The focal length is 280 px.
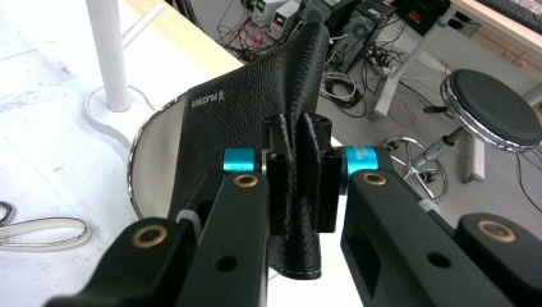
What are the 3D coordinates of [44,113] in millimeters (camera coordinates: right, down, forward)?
(-215, -38, 262)

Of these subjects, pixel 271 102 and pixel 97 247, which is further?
pixel 97 247

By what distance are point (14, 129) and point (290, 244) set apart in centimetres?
28.1

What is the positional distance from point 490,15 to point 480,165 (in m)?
0.790

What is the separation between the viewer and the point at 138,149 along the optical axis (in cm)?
18.2

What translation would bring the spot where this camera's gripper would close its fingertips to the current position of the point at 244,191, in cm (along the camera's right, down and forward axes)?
(-1.5, 0.3, -4.2)

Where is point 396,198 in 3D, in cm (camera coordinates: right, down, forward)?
(3.0, 1.1, 6.6)

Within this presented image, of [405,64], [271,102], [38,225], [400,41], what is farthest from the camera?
[400,41]

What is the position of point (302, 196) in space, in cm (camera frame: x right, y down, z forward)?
(1.1, 1.6, 10.1)

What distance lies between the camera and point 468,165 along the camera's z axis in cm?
146.6

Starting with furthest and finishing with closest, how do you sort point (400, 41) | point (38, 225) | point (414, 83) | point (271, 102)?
point (400, 41) > point (414, 83) > point (38, 225) > point (271, 102)

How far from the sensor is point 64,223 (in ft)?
0.679

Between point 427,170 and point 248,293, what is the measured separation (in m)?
1.335

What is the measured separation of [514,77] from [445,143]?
818 mm

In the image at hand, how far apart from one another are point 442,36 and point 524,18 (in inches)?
20.77

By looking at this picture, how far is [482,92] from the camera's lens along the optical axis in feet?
2.807

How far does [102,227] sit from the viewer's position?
0.223m

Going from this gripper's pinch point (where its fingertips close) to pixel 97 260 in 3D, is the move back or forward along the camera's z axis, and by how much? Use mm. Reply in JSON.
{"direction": "forward", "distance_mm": 97}

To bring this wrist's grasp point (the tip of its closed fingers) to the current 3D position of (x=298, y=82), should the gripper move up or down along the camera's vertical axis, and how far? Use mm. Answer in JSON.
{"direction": "up", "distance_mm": 38}

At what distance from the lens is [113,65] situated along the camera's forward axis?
9.15 inches

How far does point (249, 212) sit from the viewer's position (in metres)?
0.062

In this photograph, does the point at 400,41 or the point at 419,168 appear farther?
the point at 400,41

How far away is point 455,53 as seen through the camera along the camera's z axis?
1494mm

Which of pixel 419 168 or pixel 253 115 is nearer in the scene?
pixel 253 115

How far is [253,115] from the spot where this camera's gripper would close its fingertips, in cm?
4.0

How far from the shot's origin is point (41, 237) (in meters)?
0.207

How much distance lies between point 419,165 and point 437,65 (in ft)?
4.485
